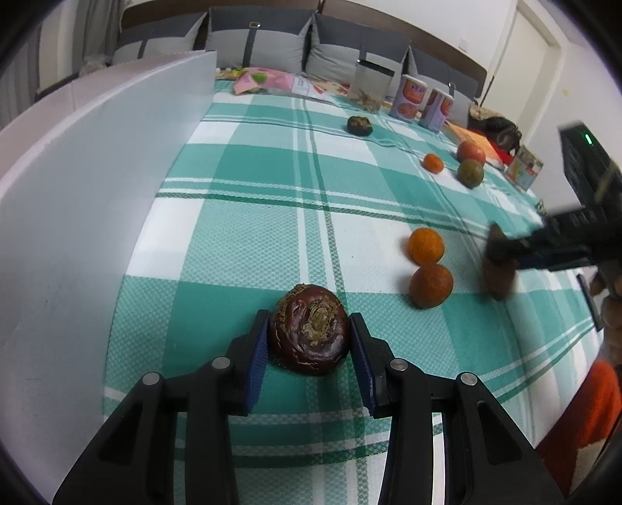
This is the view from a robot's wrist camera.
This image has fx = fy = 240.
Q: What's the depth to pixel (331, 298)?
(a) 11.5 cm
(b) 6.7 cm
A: a
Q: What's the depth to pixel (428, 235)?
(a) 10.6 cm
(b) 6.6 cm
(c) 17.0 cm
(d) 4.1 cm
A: c
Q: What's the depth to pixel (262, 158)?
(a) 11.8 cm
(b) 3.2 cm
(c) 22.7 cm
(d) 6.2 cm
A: c
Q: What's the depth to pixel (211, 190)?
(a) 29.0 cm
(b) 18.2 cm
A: b
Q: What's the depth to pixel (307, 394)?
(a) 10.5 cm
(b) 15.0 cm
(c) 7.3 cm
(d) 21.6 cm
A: a
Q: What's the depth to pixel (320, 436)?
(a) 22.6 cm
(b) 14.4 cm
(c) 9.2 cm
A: c
